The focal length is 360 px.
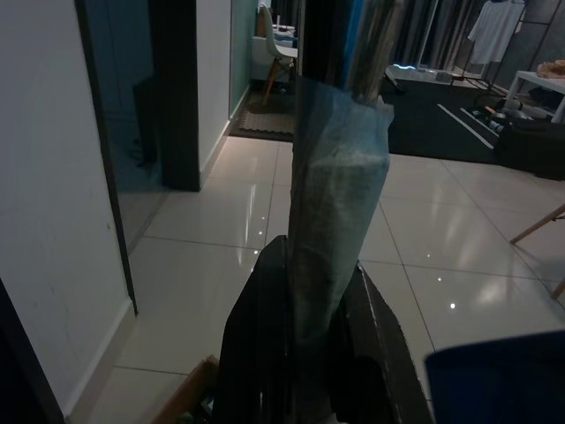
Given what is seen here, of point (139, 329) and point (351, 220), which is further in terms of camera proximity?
point (139, 329)

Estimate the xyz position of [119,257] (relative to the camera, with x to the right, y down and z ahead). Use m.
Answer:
(-0.389, 0.109, 0.868)

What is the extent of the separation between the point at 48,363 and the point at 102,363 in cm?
20.7

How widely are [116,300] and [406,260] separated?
3.064 feet

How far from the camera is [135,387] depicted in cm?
80.4

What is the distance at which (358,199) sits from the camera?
6.2 cm

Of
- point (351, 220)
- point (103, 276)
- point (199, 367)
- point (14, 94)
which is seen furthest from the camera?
point (103, 276)

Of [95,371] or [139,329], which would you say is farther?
[139,329]

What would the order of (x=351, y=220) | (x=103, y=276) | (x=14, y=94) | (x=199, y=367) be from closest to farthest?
(x=351, y=220) → (x=14, y=94) → (x=199, y=367) → (x=103, y=276)

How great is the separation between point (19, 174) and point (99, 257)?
30.3 centimetres

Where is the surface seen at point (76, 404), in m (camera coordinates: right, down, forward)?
(-0.406, 0.380, 0.719)

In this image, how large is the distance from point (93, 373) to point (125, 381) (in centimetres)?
7.3

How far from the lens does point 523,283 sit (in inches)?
48.14

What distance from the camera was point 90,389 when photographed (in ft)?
2.502

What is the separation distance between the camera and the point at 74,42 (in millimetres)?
606

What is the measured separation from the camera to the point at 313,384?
0.240ft

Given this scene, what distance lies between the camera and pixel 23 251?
1.742 feet

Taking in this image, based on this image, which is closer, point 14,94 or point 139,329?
point 14,94

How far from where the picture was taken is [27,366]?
55.5cm

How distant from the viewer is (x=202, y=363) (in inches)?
27.17

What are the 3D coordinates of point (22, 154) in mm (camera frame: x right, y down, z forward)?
(-367, -82, 514)

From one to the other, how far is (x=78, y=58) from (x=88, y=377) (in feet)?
2.059

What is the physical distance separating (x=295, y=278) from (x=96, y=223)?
0.790m
